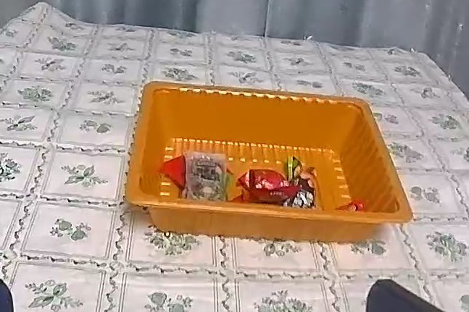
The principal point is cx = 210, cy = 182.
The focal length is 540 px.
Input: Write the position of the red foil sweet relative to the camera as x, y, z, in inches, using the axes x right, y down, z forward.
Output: (3.1, 1.3, 21.6)
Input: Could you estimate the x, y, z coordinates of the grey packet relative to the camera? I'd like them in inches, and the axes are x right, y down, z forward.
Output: (0.6, 0.9, 21.7)
